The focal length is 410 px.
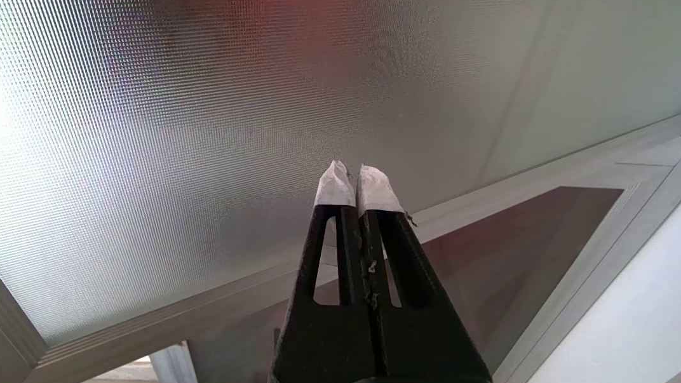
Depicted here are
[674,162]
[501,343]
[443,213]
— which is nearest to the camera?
[443,213]

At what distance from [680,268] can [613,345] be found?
149 millimetres

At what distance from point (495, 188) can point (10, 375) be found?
10.65 inches

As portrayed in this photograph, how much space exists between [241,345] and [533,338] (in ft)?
1.521

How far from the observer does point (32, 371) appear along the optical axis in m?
0.160

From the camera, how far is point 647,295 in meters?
0.516

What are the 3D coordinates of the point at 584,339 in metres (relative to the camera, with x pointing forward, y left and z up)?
(0.619, -0.361, -0.220)

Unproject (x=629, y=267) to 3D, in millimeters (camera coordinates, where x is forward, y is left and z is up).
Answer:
(543, -374, -99)

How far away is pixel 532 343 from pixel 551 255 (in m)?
0.222

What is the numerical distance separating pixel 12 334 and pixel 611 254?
0.600 meters

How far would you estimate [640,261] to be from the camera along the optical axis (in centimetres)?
52.9

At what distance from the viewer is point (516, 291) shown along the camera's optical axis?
56.9 cm

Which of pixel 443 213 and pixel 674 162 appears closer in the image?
pixel 443 213

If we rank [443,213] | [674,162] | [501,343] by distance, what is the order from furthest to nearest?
[501,343] > [674,162] > [443,213]

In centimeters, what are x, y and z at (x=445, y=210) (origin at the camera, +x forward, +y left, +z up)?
(25.2, -6.3, -1.2)

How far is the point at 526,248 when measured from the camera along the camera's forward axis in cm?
51.0

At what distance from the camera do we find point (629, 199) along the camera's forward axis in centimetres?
46.6

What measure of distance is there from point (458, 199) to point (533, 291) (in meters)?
0.394

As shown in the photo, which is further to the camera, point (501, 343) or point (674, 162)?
point (501, 343)

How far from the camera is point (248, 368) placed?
69.7 centimetres

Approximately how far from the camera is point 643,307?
0.519 m

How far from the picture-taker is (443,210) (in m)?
0.252
